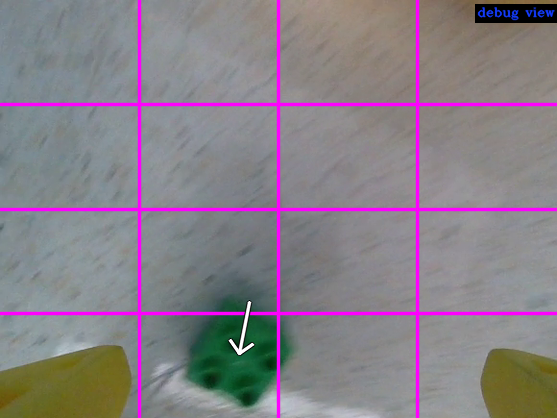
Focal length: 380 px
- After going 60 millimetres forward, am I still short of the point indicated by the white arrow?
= Nope
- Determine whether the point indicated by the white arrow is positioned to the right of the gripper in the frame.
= Nope
